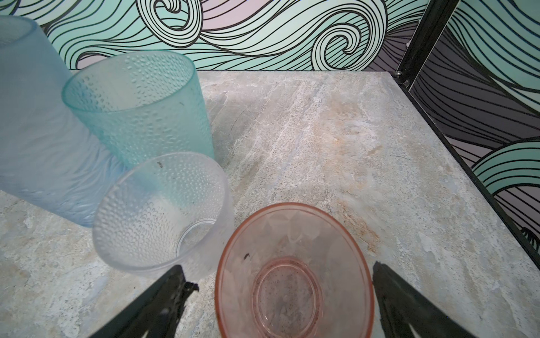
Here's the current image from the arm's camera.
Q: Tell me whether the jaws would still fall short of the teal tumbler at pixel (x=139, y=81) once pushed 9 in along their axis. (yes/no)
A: no
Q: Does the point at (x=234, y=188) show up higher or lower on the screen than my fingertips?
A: higher
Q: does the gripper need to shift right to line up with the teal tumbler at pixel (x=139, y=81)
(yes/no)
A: no
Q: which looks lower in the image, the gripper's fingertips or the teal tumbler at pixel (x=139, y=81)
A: the gripper's fingertips
